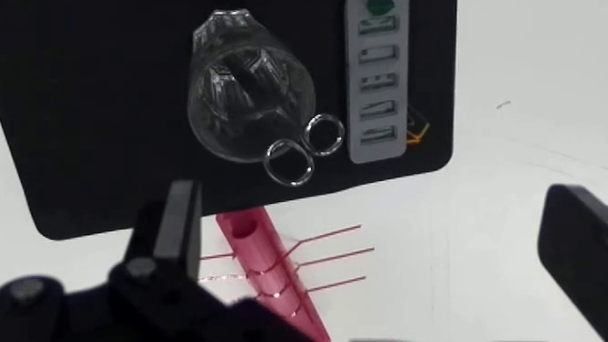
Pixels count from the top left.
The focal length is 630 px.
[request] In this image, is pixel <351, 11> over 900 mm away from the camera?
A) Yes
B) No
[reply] B)
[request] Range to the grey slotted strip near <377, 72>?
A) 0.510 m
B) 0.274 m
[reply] A)
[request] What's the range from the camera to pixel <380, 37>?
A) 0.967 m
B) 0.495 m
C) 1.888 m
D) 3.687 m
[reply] B)
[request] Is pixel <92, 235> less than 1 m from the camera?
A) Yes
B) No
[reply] A)
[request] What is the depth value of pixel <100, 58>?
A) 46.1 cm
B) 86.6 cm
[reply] A)
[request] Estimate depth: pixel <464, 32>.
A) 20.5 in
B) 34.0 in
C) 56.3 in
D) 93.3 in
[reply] A)
